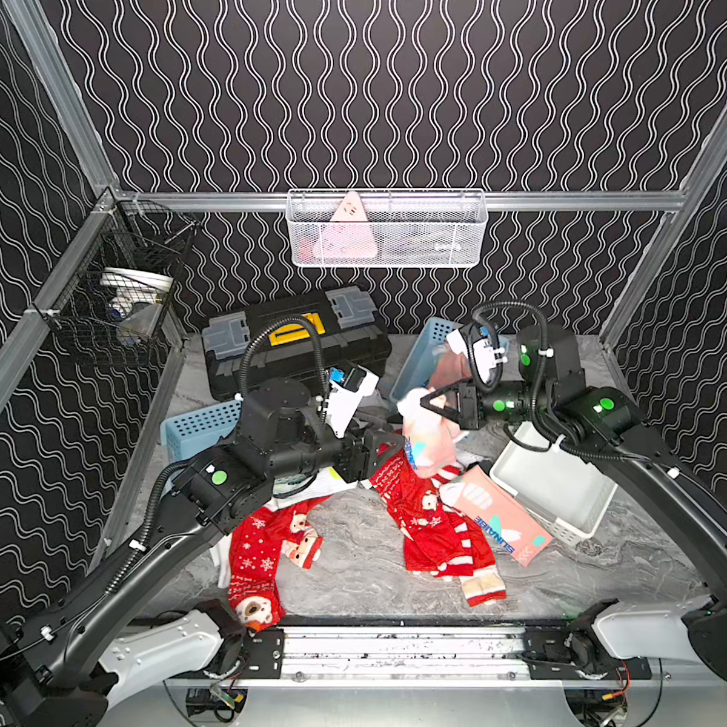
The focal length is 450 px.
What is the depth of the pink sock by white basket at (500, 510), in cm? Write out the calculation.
Edges: (485, 529), (514, 491)
Actual span ≈ 9.6 cm
Apparent span = sqrt((514 - 485)^2 + (529 - 491)^2) = 48 px
Distance from the camera = focal length * actual span / apparent span = 450 * 9.6 / 48 = 90.0 cm
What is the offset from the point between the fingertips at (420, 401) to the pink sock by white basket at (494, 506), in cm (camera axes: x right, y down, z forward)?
16.1, 20.7, 17.4
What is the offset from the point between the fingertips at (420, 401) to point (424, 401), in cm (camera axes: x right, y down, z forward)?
0.5, 0.1, -0.9
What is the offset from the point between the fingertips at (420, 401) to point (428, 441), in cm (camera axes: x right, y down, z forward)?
1.5, 6.5, 2.8
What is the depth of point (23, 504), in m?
0.711
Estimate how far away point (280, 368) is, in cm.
97.8
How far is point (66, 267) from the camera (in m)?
0.787
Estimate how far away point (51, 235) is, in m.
0.777
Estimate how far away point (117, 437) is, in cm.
98.1
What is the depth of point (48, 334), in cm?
72.4
